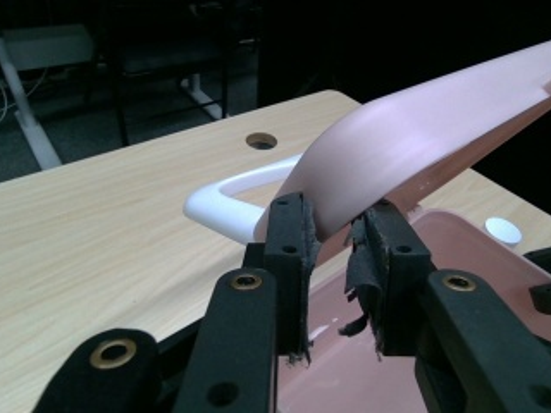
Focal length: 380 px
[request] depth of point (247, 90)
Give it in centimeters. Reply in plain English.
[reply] Point (247, 90) sits 209.6 centimeters from the camera.
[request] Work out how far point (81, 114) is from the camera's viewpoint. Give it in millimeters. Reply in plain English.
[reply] The camera sees point (81, 114) at a depth of 1761 millimeters.
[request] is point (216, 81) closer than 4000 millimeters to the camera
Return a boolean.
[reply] true
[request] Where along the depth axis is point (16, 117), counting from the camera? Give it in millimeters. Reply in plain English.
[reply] Measured from the camera, point (16, 117) is 1685 millimeters away.
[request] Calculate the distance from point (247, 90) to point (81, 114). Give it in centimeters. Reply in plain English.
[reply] In the real scene, point (247, 90) and point (81, 114) are separated by 83.4 centimeters, point to point.
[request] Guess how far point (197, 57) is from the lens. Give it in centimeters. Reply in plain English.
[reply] The range from the camera to point (197, 57) is 134.0 centimeters.
